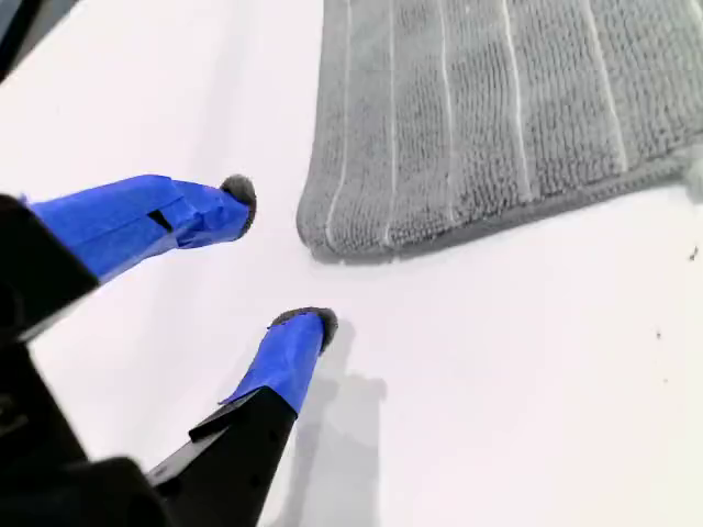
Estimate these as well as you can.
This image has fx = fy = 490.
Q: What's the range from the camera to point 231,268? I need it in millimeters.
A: 216 millimeters
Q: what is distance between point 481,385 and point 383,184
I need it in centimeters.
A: 7.7 centimeters
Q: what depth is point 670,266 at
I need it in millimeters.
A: 118 millimeters
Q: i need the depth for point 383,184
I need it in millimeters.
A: 174 millimeters
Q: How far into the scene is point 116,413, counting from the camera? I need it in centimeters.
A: 22.7 centimeters
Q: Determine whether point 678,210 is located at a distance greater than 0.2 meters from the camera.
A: no
